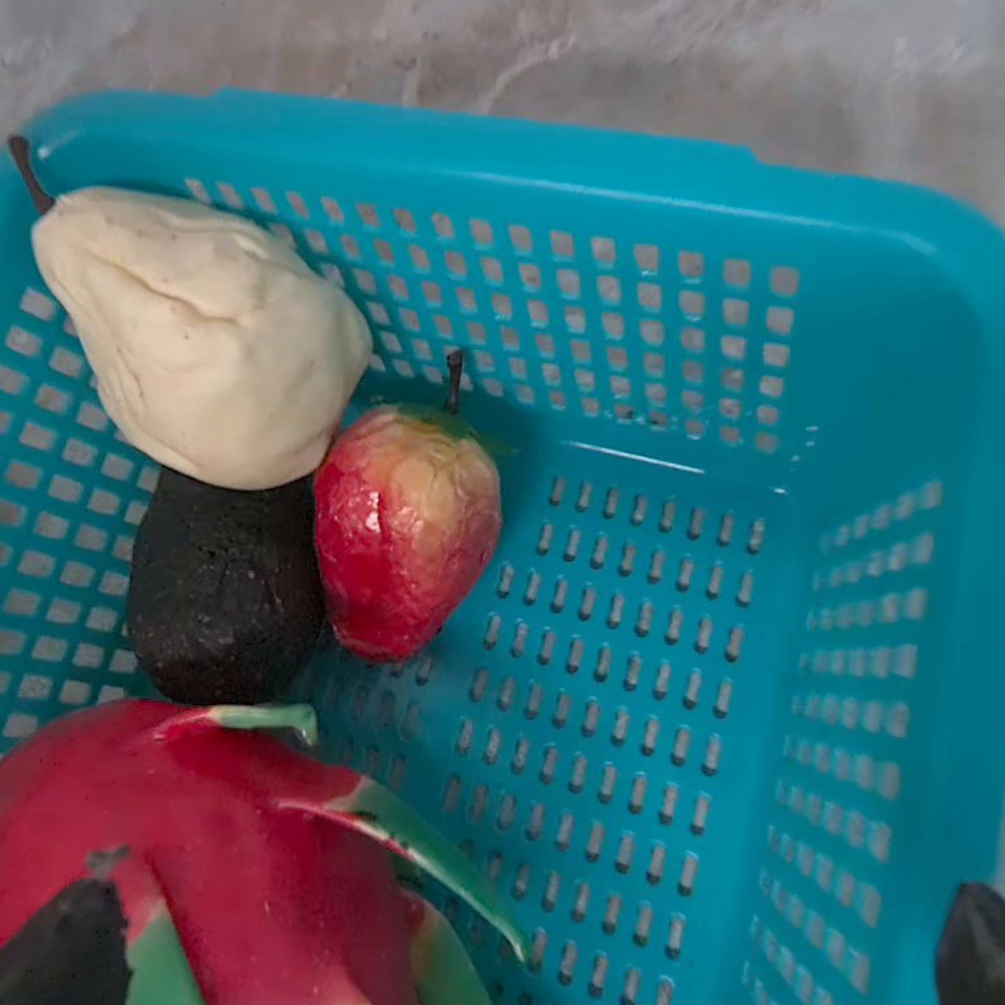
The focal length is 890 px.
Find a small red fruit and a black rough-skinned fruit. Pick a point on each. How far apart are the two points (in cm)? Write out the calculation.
Small red fruit: at (407, 531), depth ≈ 24.0 cm
Black rough-skinned fruit: at (222, 589), depth ≈ 24.3 cm
Offset in the image plane ≈ 5.3 cm
Depth offset = 24.3 − 24.0 = 0.3 cm
Distance = √(offset in the image plane² + depth offset²) = √(5.3² + 0.3²) = 5.3 cm
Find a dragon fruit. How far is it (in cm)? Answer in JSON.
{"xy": [243, 850], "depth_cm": 19.3}
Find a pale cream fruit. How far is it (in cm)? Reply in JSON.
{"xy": [200, 333], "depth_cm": 21.6}
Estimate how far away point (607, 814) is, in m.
0.249
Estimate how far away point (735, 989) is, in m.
0.225
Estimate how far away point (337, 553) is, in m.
0.249
